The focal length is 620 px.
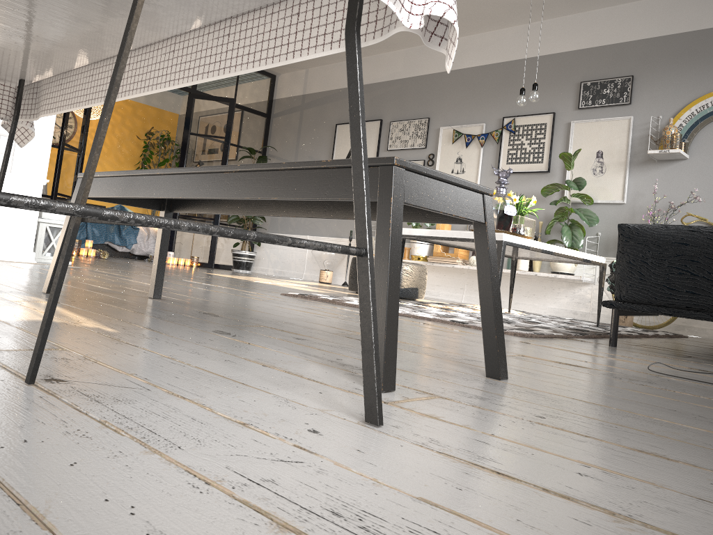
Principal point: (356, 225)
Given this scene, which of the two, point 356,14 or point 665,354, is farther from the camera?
point 665,354

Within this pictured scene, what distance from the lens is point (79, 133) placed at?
712 centimetres

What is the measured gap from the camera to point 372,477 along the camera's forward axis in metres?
0.67

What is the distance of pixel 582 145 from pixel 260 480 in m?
5.83

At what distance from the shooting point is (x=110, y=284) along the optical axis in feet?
10.2

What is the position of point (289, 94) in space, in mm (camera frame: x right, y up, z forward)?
(-991, 1932, 9088)

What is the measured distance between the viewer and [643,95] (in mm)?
5594

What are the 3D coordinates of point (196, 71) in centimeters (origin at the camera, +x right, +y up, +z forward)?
(-38, 36, 146)

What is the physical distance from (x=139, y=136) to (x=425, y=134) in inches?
224

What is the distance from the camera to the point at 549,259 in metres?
4.52

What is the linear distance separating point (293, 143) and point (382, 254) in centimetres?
781

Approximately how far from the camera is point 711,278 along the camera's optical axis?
2589 millimetres

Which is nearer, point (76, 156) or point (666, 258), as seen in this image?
point (666, 258)

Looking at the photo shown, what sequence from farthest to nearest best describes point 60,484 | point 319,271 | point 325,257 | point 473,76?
point 319,271
point 325,257
point 473,76
point 60,484

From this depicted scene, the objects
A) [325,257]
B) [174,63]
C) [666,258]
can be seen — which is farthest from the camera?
[325,257]

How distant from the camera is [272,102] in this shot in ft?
30.6

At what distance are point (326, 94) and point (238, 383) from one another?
25.4ft

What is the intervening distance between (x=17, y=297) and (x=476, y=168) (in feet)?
17.4

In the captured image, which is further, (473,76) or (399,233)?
(473,76)

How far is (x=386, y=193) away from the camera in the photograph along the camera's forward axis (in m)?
1.24

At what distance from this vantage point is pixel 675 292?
8.82ft

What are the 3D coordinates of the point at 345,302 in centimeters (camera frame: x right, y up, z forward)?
(-6, -46, 365)

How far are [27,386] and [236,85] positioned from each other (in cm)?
836
